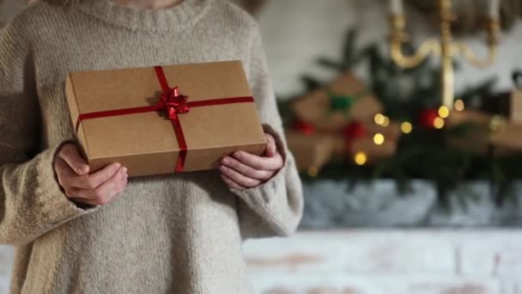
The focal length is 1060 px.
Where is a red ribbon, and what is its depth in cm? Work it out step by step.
Pixel: (172, 111)
Opposite edges: (79, 116), (252, 101)
Size in the image = √((252 − 79)² + (116 − 101)²) = 174 px
Real size ≈ 24.7 cm
Depth = focal length × real size ÷ size in the image = 1060 × 24.7 ÷ 174 = 150.5 cm
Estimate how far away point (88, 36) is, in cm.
164.3
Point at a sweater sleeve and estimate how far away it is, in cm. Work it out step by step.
Pixel: (287, 182)
Opposite edges: (256, 26), (273, 235)
Size in the image = √((273 − 256)² + (235 − 26)²) = 210 px
Real size ≈ 34.2 cm
Depth = focal length × real size ÷ size in the image = 1060 × 34.2 ÷ 210 = 172.6 cm
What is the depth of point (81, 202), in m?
1.531
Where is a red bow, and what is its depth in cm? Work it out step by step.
Pixel: (173, 103)
Opposite edges: (166, 92), (180, 113)
Size in the image = √((180 − 166)² + (113 − 92)²) = 25 px
Real size ≈ 3.5 cm
Depth = focal length × real size ÷ size in the image = 1060 × 3.5 ÷ 25 = 148.4 cm
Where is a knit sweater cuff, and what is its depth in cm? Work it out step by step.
Pixel: (269, 186)
Opposite edges: (256, 209), (282, 137)
Size in the image = √((282 − 256)² + (209 − 137)²) = 77 px
Real size ≈ 11.6 cm
Depth = focal length × real size ÷ size in the image = 1060 × 11.6 ÷ 77 = 159.7 cm
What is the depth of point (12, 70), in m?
1.619
